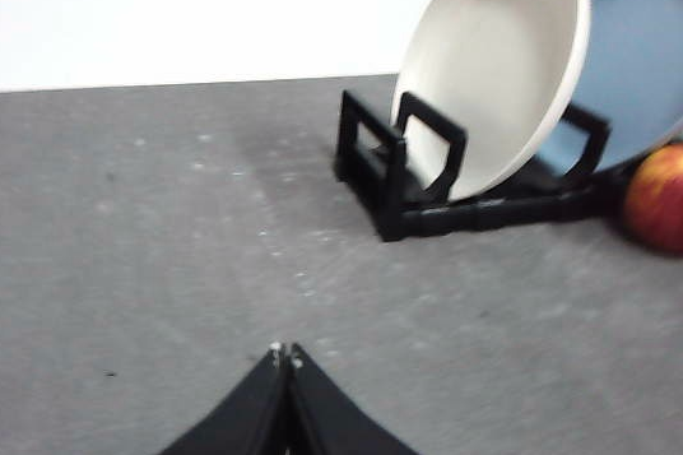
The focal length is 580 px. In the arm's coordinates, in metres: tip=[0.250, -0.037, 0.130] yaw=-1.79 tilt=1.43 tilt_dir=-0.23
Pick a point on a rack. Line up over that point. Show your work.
Rack: at (404, 184)
Going straight down, the gripper lands: below the image
Gap right in the image ≈ 0.096 m
Gap up in the image ≈ 0.303 m
Image right, in the arm's axes = (cos(yaw), sin(yaw)) = (cos(-1.79), sin(-1.79)) = (-0.217, -0.976)
Image up, in the arm's axes = (-sin(yaw), cos(yaw)) = (0.976, -0.217)
Move = gap right * image right + gap up * image up = 0.096 * (-0.217, -0.976) + 0.303 * (0.976, -0.217) = (0.275, -0.159) m
New position = tip + move = (0.250, -0.037) + (0.275, -0.159) = (0.525, -0.196) m
Distance to move = sqrt(0.275^2 + (-0.159)^2) = 0.318 m
Lined up to begin with (within 0.02 m)? 0.318 >= 0.02, so no
